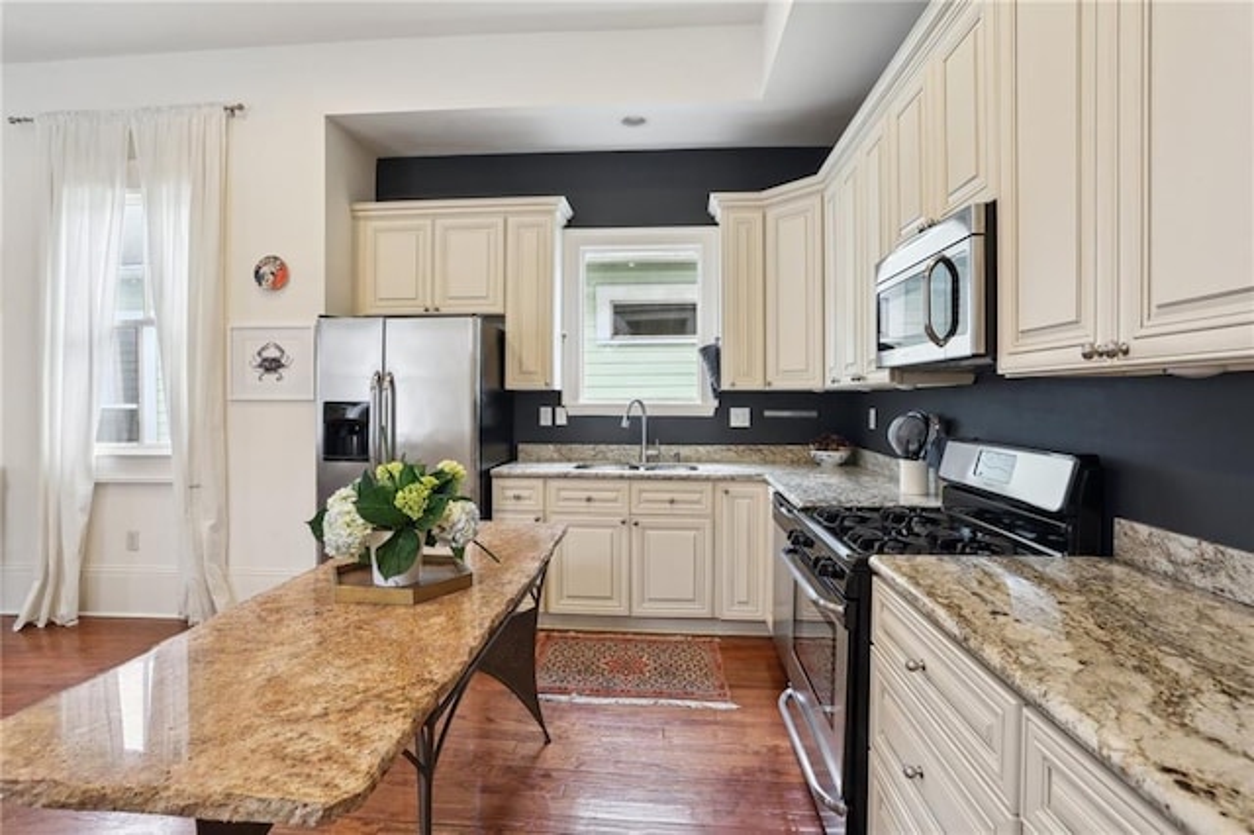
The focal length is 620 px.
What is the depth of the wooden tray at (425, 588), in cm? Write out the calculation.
Edge pixels: (334, 590), (473, 573)
True size ≈ 33.1 cm
Size in the image = √((473 − 334)² + (590 − 573)²) = 140 px
Depth = focal length × true size / size in the image = 620 × 33.1 / 140 = 146.6 cm
